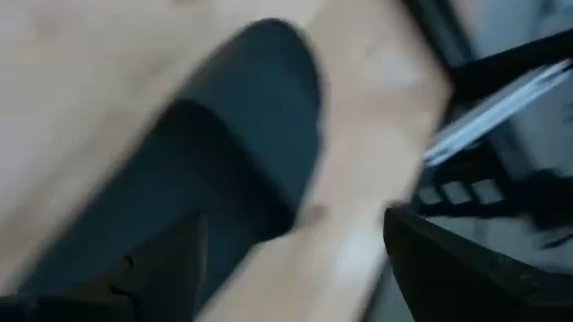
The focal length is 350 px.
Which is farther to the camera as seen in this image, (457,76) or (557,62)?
(457,76)

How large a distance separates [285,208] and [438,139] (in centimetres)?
27.3

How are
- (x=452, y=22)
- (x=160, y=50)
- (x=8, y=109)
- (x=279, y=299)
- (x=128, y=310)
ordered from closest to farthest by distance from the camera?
(x=128, y=310)
(x=8, y=109)
(x=160, y=50)
(x=279, y=299)
(x=452, y=22)

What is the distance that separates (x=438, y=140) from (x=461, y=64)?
0.353ft

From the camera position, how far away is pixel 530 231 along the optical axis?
552 mm

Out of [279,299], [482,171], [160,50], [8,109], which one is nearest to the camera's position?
[8,109]

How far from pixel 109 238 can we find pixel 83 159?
49 millimetres

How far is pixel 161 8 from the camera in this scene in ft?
0.702

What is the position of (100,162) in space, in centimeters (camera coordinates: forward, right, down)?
(18.0, -9.8, 0.1)

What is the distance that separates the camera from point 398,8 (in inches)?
15.41

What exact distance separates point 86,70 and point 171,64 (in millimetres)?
49

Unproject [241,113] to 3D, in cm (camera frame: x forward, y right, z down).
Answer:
(17.7, -2.3, -2.4)

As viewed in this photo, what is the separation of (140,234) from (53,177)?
53 millimetres

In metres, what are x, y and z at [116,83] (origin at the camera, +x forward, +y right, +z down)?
(0.190, -0.095, -0.043)

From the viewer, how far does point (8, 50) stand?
6.30 inches

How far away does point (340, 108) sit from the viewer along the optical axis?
0.308 metres

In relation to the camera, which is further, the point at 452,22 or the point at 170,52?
the point at 452,22

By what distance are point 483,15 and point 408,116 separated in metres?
0.268

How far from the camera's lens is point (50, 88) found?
16.9 centimetres

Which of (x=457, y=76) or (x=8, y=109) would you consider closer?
(x=8, y=109)

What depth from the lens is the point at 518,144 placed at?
504mm

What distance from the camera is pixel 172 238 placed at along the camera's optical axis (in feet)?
0.268

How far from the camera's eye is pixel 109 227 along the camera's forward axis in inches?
6.08
